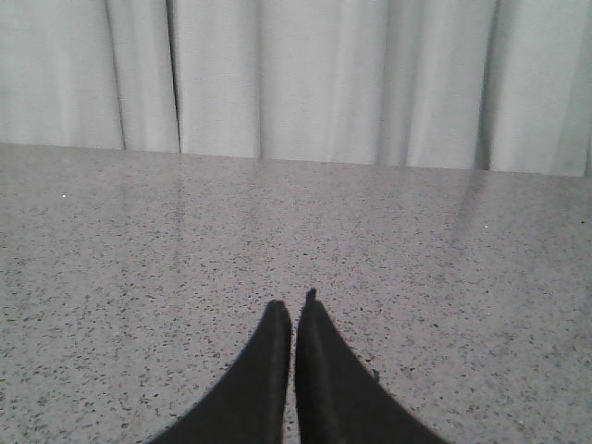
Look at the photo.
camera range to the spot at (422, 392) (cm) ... 23
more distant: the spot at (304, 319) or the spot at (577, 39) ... spot at (577, 39)
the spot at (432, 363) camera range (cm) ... 25
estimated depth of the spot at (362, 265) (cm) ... 35
